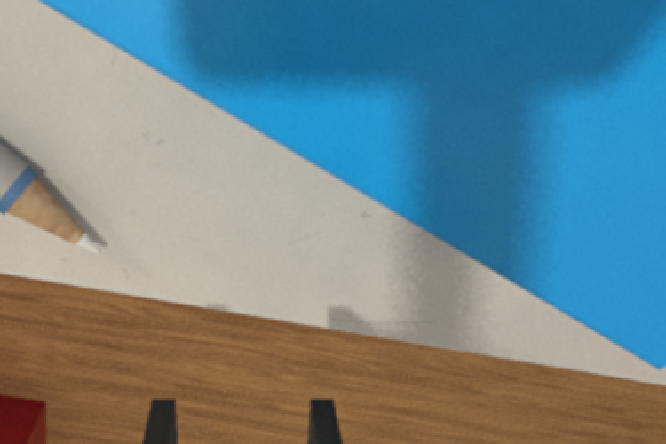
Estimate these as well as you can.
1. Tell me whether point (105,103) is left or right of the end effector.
Left.
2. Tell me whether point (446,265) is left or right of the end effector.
Right.
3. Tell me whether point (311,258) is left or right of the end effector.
Right.
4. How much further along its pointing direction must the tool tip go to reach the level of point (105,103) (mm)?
Approx. 65 millimeters.
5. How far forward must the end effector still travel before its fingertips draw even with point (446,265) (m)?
Approx. 0.067 meters.
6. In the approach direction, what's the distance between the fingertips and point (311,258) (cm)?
Approx. 6.9 centimeters.
